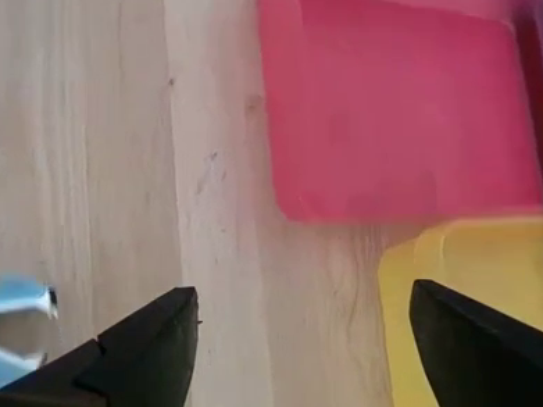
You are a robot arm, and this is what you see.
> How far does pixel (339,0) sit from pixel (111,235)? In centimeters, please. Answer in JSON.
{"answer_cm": 23.0}
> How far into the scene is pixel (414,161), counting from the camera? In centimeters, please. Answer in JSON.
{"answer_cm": 32.6}
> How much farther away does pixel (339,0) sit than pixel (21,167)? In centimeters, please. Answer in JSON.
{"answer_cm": 10.3}
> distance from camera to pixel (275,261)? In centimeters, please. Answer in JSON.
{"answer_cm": 27.1}
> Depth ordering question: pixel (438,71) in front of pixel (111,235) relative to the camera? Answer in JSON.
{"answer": false}
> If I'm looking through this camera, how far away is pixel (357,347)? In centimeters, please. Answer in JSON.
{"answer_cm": 28.0}
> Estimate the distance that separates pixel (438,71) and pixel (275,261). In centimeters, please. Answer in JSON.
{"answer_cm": 20.3}
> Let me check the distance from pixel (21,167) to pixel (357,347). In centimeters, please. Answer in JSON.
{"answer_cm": 21.9}
